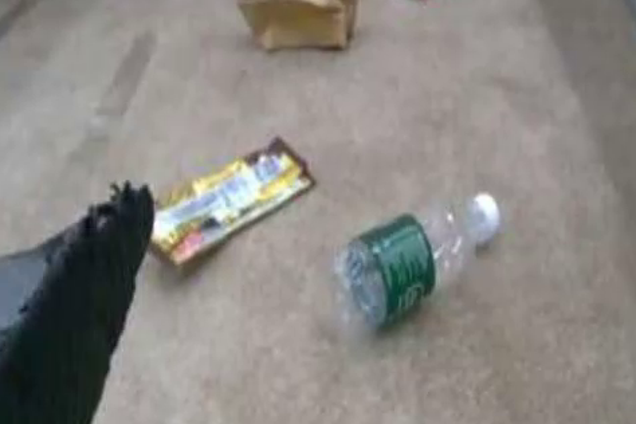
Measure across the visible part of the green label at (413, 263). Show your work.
Physical span ≈ 4.8 cm
Endpoints: (381, 273), (433, 257)
Apparent span = sqrt((433 - 381)^2 + (273 - 257)^2) = 54 px
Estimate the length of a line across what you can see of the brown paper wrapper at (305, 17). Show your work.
Physical span ≈ 16.7 cm
Endpoints: (247, 23), (355, 13)
Apparent span = sqrt((355 - 247)^2 + (23 - 13)^2) = 108 px
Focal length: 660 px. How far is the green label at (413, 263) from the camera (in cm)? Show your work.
Depth = focal length * physical span / apparent span = 660 * 4.8 / 54 = 58.7 cm
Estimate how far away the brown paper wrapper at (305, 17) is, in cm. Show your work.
Depth = focal length * physical span / apparent span = 660 * 16.7 / 108 = 102.1 cm
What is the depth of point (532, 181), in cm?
71.1
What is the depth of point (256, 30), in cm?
100.7
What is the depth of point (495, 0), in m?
1.07
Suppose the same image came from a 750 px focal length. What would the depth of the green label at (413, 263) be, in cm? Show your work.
Depth = focal length * physical span / apparent span = 750 * 4.8 / 54 = 66.7 cm
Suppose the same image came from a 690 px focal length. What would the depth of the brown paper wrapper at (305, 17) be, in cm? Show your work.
Depth = focal length * physical span / apparent span = 690 * 16.7 / 108 = 106.7 cm
